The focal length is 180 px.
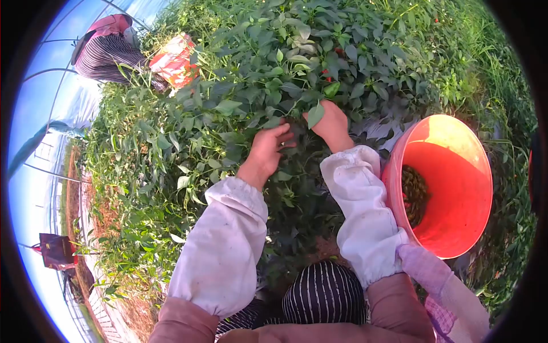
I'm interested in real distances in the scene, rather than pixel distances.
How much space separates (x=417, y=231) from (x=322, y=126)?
1.655 ft

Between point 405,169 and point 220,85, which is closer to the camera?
point 220,85

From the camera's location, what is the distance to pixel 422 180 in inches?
19.37

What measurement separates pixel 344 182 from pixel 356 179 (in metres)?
0.022

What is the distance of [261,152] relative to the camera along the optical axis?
0.347 m

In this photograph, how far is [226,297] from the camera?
0.201m

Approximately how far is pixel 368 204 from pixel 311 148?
0.219 m

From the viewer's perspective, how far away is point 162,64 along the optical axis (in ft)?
2.284

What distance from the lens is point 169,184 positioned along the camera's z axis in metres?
0.530

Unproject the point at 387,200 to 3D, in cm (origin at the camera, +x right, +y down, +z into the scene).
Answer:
(21.6, 5.5, 28.4)

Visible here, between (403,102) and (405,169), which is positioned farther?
(405,169)

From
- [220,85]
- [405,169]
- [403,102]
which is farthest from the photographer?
[405,169]

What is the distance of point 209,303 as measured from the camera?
7.05 inches

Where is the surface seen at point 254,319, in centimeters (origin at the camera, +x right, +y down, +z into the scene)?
(-6.1, 42.0, 36.8)

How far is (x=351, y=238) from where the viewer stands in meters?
0.277

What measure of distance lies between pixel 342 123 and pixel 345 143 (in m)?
0.046

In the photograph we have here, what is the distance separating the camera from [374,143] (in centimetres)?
55.2

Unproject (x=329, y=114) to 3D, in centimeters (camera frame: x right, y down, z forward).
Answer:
(11.0, -11.8, 33.1)

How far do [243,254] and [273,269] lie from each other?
13.30 inches

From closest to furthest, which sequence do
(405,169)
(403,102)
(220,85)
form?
1. (220,85)
2. (403,102)
3. (405,169)

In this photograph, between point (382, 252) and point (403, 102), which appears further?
point (403, 102)

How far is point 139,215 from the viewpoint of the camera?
36.0cm

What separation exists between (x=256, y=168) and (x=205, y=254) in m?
0.187
